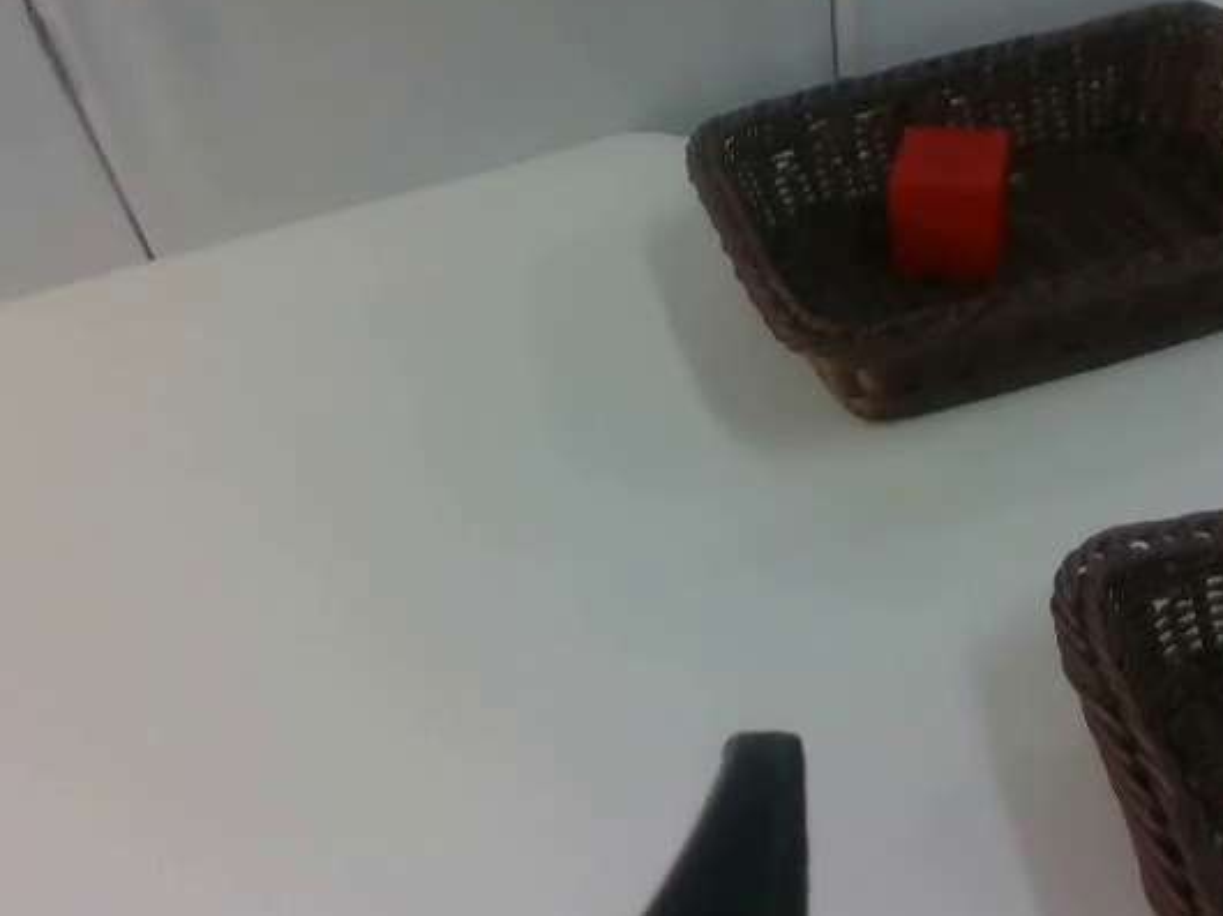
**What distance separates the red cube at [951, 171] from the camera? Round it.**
25 inches

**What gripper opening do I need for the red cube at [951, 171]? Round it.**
2 inches

